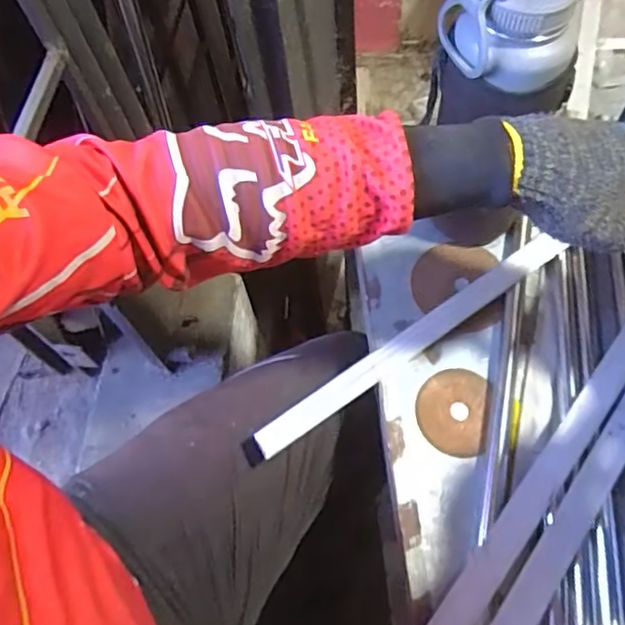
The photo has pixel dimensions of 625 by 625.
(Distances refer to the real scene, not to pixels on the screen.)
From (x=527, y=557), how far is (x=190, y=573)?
267 mm

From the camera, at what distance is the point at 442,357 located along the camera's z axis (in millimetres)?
552

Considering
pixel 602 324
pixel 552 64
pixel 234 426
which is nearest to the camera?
pixel 552 64

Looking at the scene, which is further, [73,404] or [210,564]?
[73,404]

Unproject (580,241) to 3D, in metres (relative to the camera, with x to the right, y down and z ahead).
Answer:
(0.169, -0.046, 0.359)

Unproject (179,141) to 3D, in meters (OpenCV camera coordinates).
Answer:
(-0.075, -0.101, 0.339)

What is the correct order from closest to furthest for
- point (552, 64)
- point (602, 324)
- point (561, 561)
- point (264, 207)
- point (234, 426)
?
point (264, 207)
point (552, 64)
point (561, 561)
point (602, 324)
point (234, 426)

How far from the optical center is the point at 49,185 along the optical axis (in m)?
0.29

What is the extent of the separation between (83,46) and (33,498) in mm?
330

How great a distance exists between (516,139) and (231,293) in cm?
50.6

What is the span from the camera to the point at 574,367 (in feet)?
1.70

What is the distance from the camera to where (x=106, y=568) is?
0.43m

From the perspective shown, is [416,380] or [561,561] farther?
[416,380]

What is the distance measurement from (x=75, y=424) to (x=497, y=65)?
694 mm

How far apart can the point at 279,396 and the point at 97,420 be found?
0.806 ft

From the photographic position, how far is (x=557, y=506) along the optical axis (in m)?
0.47

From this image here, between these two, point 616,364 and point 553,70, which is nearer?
point 553,70

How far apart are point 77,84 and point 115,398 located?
0.38 m

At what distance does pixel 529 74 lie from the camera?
1.280 feet

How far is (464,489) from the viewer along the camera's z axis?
0.50 metres

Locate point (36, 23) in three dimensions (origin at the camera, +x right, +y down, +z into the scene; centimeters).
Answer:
(-19.8, -21.2, 42.1)

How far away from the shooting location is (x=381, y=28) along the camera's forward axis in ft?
4.34

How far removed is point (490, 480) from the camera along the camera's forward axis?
0.50 m
